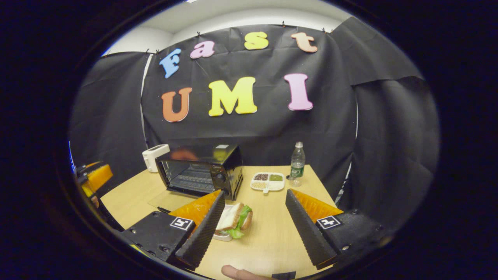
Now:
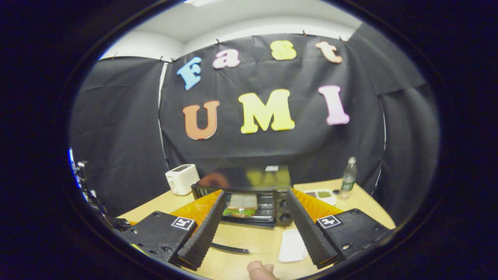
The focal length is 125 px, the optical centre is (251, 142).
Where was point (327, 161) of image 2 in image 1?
[288, 145]
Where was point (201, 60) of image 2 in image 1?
[181, 52]
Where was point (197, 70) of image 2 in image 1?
[177, 60]
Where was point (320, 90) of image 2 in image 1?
[285, 77]
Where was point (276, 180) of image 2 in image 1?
[218, 154]
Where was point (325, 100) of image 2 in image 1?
[290, 87]
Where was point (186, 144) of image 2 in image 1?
[163, 127]
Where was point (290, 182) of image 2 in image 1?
[228, 158]
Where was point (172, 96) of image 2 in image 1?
[153, 84]
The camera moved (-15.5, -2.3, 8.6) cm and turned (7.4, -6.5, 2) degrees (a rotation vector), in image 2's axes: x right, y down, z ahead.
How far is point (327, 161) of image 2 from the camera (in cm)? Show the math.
Same point in image 1: (288, 145)
Lens distortion: too large to triangulate
Depth ≈ 72.6 cm
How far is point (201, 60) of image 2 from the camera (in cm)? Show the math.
Same point in image 1: (181, 52)
Lens distortion: too large to triangulate
Depth ≈ 82.5 cm
